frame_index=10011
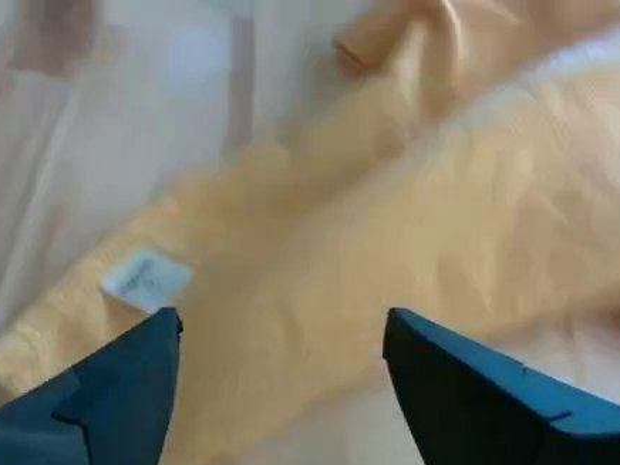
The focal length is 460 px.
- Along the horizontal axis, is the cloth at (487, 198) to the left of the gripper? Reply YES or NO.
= NO
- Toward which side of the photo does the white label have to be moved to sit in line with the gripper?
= right
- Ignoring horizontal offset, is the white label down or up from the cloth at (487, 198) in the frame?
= down
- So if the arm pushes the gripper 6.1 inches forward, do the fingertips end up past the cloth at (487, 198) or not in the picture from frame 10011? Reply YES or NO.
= YES
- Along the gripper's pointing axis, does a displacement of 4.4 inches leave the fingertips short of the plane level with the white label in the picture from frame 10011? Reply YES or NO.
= NO
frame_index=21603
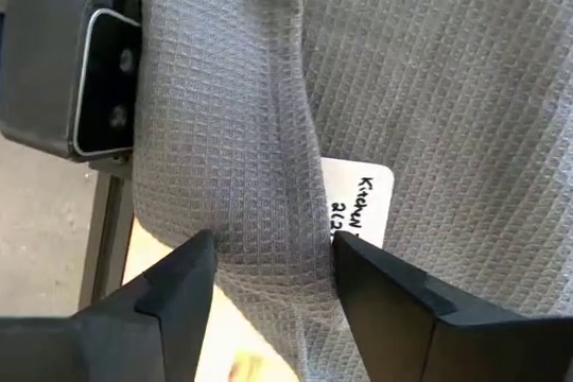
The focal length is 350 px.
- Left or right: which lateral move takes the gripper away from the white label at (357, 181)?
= left
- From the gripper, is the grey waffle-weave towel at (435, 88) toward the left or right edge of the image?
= right
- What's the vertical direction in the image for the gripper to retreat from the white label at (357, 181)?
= down
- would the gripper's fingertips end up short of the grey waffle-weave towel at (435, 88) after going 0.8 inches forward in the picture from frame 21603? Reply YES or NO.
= YES
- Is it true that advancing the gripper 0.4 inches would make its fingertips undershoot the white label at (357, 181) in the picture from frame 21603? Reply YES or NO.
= YES
